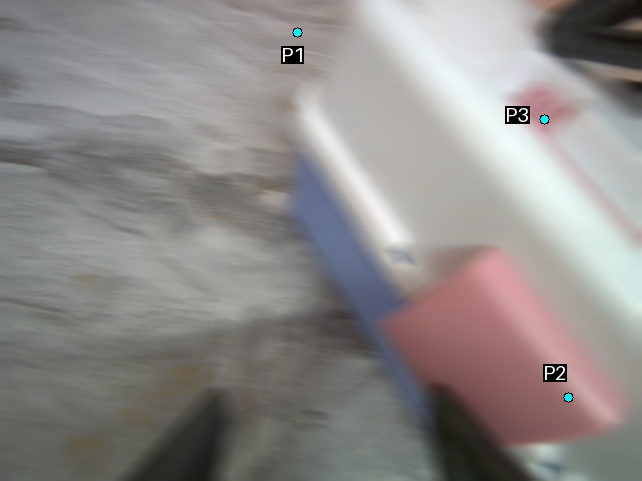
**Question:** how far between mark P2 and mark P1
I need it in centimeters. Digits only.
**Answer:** 36.6

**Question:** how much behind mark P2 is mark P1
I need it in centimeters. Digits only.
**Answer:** 24.5

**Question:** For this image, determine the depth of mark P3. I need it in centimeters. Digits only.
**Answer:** 9.8

